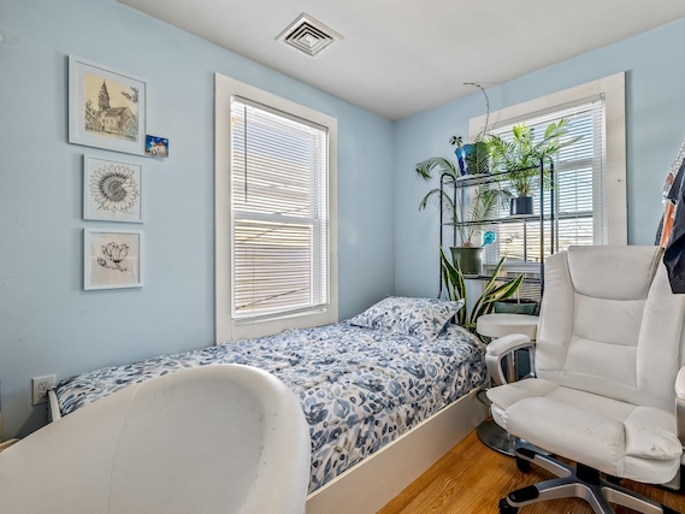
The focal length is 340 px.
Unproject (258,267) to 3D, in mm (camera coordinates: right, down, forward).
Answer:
(-605, 78, 2459)

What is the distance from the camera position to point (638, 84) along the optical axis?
6.77 feet

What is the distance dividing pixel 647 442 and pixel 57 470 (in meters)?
1.65

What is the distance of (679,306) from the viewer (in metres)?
1.35

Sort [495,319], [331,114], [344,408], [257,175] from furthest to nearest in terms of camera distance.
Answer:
[331,114] → [257,175] → [495,319] → [344,408]

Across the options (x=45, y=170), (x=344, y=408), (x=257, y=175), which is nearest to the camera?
(x=344, y=408)

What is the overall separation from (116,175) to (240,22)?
1123 millimetres

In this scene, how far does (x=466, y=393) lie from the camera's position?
209 cm

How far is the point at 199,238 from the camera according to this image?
7.04 feet

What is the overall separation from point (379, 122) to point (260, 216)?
1.64 m

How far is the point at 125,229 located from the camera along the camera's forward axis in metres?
1.87

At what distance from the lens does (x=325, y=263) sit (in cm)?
285

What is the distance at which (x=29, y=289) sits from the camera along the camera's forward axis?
1610 mm

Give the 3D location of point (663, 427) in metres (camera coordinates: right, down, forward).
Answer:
(1.13, 0.60, 1.15)

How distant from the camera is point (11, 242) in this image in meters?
1.57

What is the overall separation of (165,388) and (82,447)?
200 millimetres

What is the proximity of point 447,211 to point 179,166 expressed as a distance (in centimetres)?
213

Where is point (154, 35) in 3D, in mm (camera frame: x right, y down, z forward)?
(-1079, -1277, 1977)

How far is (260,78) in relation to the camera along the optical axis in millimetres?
2437

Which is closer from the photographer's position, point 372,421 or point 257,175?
point 372,421

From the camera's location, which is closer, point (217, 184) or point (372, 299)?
point (217, 184)

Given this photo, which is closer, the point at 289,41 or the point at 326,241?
the point at 289,41

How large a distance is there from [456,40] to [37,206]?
249 centimetres
